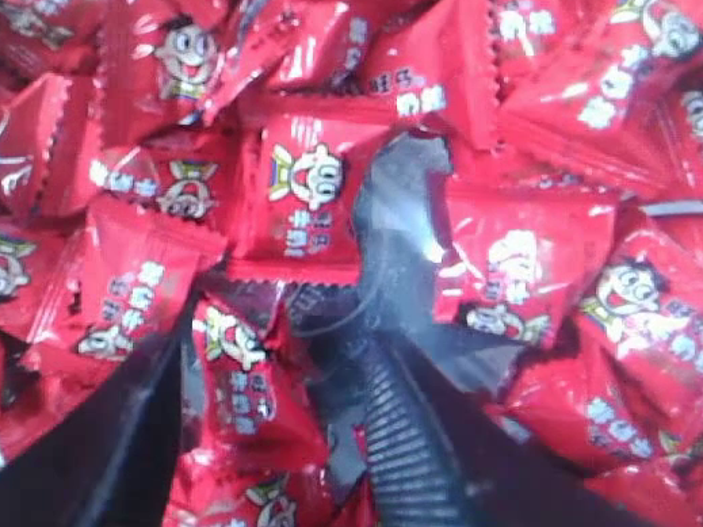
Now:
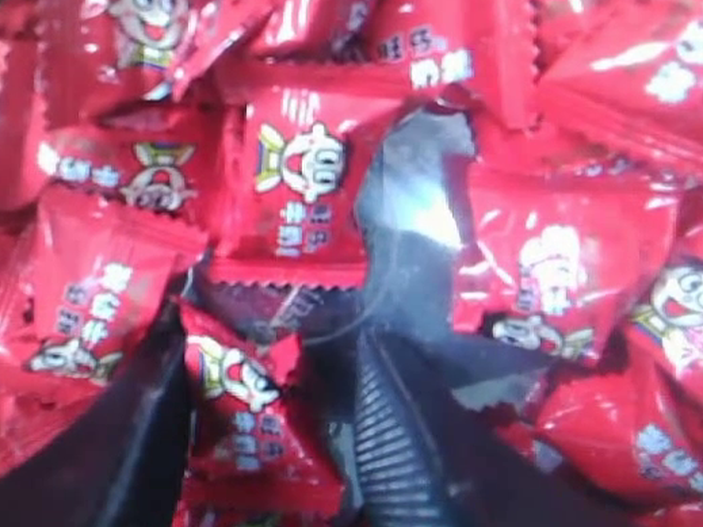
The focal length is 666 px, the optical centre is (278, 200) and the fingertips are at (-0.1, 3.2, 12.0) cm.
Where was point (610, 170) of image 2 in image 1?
[558, 183]
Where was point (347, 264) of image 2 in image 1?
[344, 264]
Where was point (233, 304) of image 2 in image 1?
[248, 299]
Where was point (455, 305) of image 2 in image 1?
[437, 300]
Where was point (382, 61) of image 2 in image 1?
[373, 94]
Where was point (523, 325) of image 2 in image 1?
[491, 313]
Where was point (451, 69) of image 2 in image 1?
[429, 101]
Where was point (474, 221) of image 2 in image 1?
[451, 227]
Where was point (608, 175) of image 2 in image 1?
[558, 188]
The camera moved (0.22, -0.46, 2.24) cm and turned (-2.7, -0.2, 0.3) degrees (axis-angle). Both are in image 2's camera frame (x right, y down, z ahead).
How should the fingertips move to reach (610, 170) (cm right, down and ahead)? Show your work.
Same point in image 1: (558, 183)
Lens distortion: small
Without the rotation = (558, 183) rotated by (2.7, 0.2, -0.3) degrees = (561, 150)
Parallax in x = 561 - 610 = -49 px
Pixels from centre = 561 - 278 = 283 px
Depth = (focal length * move right - pixels from centre * move ahead) / parallax = (666 * 0.22 - 283 * 2.24) / (-49) = (146.52 - 633.92) / (-49) = -487.4 / (-49) = 9.9 cm
Right of the camera = (x - centre x) * depth / focal length = (610 - 278) * 9.9 / 666 = 4.9 cm
Down from the camera = (y - centre y) * depth / focal length = (170 - 200) * 9.9 / 666 = -0.4 cm
From the fingertips = (right, down, depth) - fingertips = (4.9, -0.4, 9.9) - (-0.1, 3.2, 12.0) = (5.0, -3.6, -2.1) cm
If I closed now, would that point be between the fingertips? no
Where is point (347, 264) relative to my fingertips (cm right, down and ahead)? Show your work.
Same point in image 1: (344, 264)
Lens distortion: small
Without the rotation = (344, 264) rotated by (2.7, 0.2, -0.3) degrees = (346, 232)
Parallax in y = 232 - 264 = -32 px
Pixels from centre = 232 - 200 = 32 px
Depth = (focal length * move down - pixels from centre * move ahead) / parallax = (666 * (-0.46) - 32 * 2.24) / (-32) = (-306.36 - 71.68) / (-32) = -378.04 / (-32) = 11.8 cm
Right of the camera = (x - centre x) * depth / focal length = (347 - 278) * 11.8 / 666 = 1.2 cm
Down from the camera = (y - centre y) * depth / focal length = (264 - 200) * 11.8 / 666 = 1.1 cm
From the fingertips = (right, down, depth) - fingertips = (1.2, 1.1, 11.8) - (-0.1, 3.2, 12.0) = (1.3, -2.1, -0.2) cm
If I closed now, would that point be between the fingertips? no
